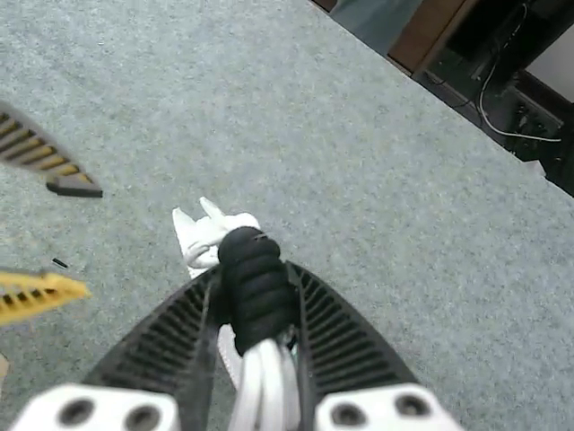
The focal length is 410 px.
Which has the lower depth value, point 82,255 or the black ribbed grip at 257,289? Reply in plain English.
That's the black ribbed grip at 257,289.

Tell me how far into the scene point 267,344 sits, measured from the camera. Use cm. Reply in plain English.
The camera is 11.1cm from point 267,344.

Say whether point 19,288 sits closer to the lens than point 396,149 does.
Yep.

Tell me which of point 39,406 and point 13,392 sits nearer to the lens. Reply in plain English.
Point 39,406 is the nearer one.

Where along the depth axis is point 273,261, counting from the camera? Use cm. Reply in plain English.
12.5cm.

